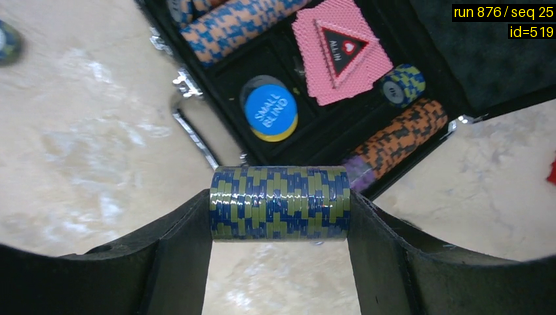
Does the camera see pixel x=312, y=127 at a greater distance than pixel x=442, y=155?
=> No
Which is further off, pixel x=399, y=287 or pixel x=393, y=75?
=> Pixel x=393, y=75
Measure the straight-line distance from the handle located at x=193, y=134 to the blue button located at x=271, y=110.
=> Approx. 8.0 centimetres
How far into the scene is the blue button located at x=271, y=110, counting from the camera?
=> Approx. 28.2 centimetres
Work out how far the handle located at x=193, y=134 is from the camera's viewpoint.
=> Approx. 28.0 centimetres
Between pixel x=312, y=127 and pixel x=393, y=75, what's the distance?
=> Approx. 10.0 centimetres
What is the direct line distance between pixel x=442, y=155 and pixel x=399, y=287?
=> Approx. 32.0 centimetres
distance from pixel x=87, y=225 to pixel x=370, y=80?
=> Approx. 31.9 centimetres
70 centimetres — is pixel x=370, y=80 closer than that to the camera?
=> Yes
